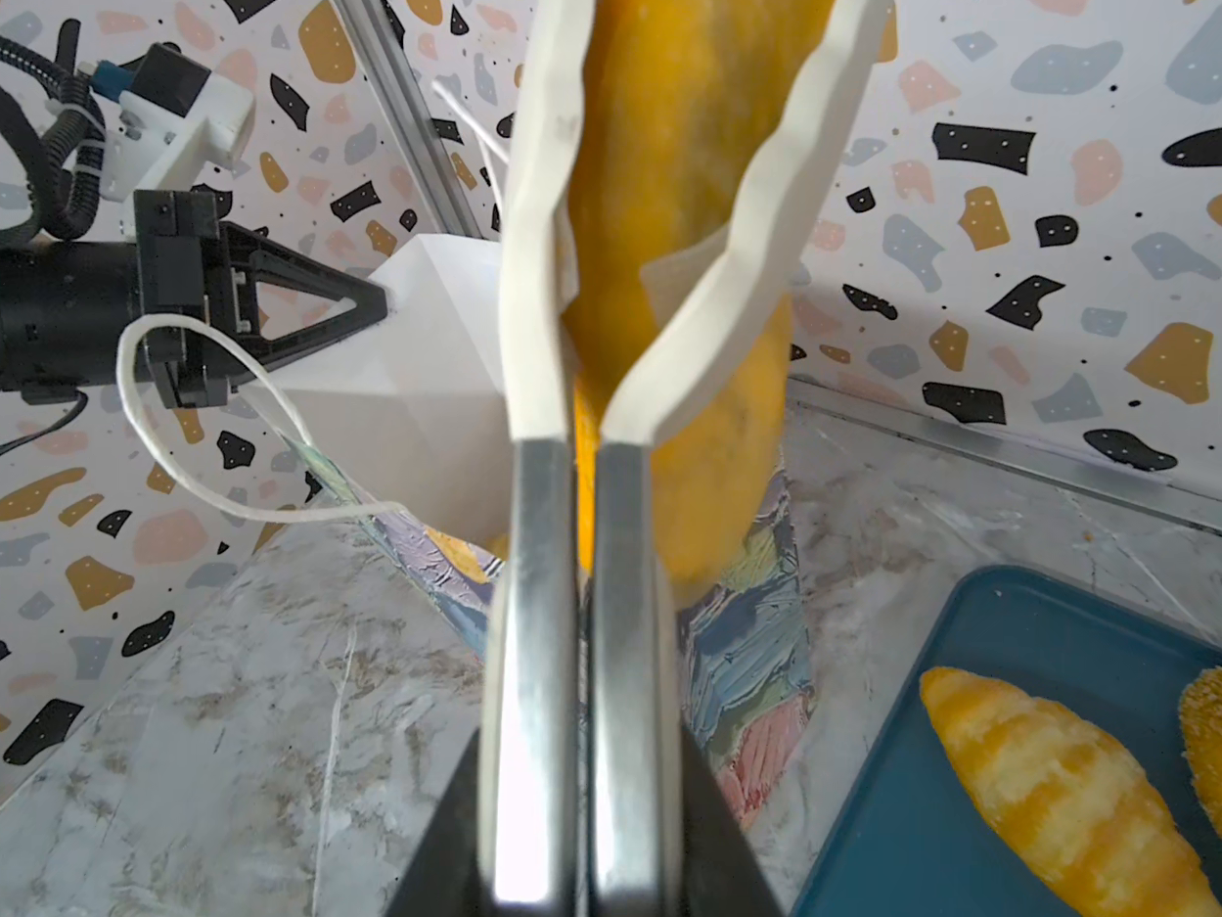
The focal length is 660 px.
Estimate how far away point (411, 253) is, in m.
0.340
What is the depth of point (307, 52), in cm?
61.5
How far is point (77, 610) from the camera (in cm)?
58.5
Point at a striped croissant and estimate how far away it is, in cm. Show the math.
Location: (1056, 782)
Edges: (1034, 872), (1142, 770)
Span in pixels = sqrt((1142 - 1034)**2 + (872 - 770)**2) = 149 px
Actual span ~ 6.3 cm
Depth = focal length * actual span / span in pixels = 660 * 6.3 / 149 = 27.9 cm
